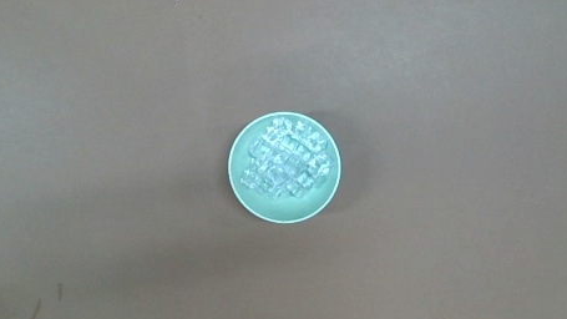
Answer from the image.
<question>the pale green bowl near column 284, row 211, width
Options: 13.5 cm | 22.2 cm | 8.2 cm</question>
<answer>13.5 cm</answer>
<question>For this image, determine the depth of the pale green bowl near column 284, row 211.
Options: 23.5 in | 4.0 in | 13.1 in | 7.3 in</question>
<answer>23.5 in</answer>
